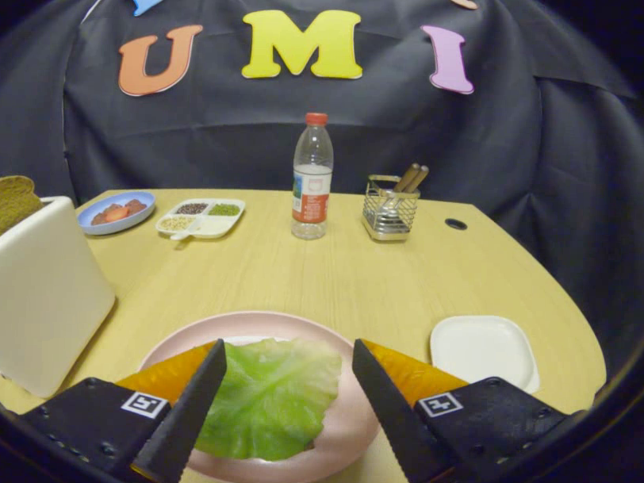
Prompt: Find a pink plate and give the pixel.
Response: (260, 323)

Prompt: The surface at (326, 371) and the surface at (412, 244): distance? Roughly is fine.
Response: 0.35 m

